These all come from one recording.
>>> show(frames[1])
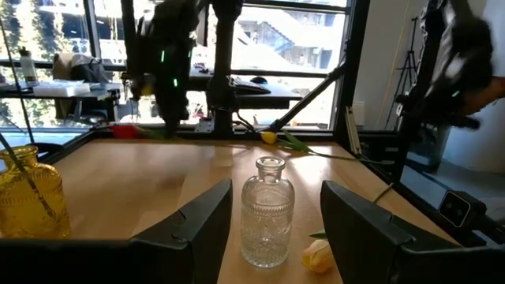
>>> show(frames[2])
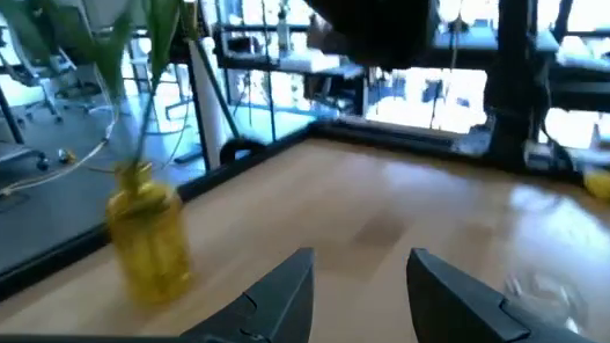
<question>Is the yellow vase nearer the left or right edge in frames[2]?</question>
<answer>Left.</answer>
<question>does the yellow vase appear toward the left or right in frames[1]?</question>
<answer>Left.</answer>
